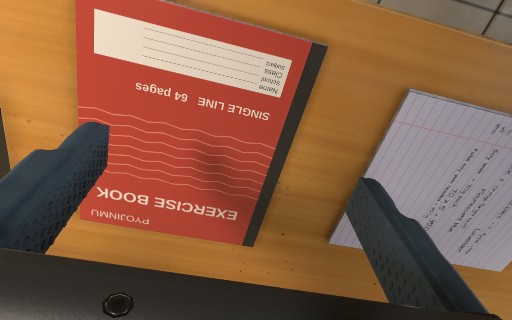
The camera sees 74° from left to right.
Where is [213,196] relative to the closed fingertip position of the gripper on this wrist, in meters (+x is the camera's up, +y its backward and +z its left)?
(-0.027, -0.150, 0.029)

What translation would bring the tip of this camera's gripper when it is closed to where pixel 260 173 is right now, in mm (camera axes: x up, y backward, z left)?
(-6, -137, -12)

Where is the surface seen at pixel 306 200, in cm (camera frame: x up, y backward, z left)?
(-3.8, -31.5, -4.7)

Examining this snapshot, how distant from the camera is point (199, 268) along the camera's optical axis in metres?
0.36

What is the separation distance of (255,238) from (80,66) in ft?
0.69

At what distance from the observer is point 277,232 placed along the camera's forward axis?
13.25 inches

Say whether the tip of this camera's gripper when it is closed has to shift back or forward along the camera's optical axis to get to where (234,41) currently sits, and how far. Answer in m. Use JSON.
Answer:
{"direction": "forward", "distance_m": 0.076}

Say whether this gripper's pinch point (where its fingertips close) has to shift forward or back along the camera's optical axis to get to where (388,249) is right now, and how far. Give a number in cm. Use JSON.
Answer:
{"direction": "back", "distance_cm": 3.0}

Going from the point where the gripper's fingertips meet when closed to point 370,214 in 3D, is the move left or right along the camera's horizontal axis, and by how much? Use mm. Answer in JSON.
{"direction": "right", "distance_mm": 56}

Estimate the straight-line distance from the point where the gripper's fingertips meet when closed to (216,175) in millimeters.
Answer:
140

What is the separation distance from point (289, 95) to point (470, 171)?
17.8 centimetres

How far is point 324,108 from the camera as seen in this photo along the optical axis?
26.3cm

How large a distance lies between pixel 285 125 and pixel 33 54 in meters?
0.18

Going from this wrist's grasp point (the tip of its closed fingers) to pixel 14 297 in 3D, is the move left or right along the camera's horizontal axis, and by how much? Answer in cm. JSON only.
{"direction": "left", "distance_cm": 2.8}

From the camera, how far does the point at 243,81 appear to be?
9.61 inches

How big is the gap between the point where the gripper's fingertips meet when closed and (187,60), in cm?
11.7

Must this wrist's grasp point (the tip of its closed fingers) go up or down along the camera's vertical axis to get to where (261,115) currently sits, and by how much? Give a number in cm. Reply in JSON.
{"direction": "up", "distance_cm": 3.9}

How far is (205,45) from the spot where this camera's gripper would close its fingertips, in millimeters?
116

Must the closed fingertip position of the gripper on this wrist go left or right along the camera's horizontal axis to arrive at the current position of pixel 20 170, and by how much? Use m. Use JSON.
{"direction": "left", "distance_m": 0.060}

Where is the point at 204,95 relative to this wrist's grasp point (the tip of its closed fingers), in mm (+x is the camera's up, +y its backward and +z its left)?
(52, -97, 29)
